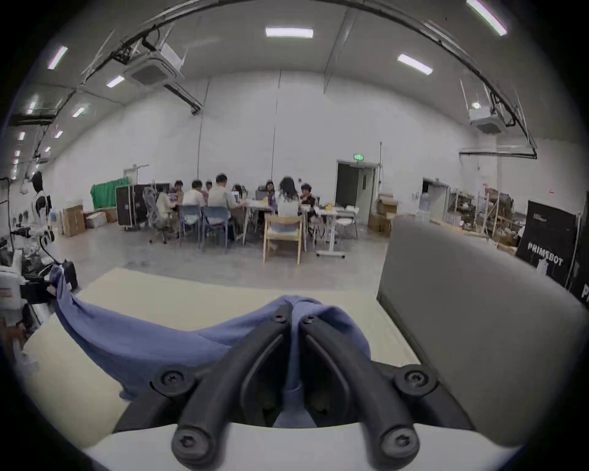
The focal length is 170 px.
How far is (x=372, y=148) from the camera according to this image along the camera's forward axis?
5.193 meters

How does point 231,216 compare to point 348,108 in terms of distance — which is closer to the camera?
point 231,216

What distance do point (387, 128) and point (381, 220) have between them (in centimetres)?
347.1

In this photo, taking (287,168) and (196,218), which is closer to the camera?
(196,218)

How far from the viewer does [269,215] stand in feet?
7.898

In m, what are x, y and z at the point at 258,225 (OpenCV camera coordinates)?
(-0.896, -0.265, 4.278)

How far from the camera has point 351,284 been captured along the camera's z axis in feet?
6.786

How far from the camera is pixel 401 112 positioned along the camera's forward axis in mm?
4766

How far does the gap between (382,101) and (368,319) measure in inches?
286.34

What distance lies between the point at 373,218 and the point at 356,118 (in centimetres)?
352.1

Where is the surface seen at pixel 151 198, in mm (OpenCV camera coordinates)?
(-2803, -728, 2637)

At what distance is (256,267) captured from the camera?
2378 mm

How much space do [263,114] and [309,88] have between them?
1.846 metres

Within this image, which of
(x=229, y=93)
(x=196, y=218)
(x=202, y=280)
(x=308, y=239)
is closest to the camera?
(x=202, y=280)

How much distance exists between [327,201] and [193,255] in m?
4.369

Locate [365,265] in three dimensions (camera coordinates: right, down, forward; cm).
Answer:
(113.9, 47.3, 263.9)

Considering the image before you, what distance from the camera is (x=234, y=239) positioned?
10.799ft

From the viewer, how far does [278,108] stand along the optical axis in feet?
15.514

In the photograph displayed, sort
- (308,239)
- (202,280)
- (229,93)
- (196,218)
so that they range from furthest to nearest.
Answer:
(229,93) > (308,239) > (196,218) > (202,280)

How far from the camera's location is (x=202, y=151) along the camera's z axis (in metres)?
4.971

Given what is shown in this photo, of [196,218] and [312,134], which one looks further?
[312,134]

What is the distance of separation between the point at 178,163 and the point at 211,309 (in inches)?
250.37

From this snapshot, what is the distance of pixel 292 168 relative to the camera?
529.9 centimetres
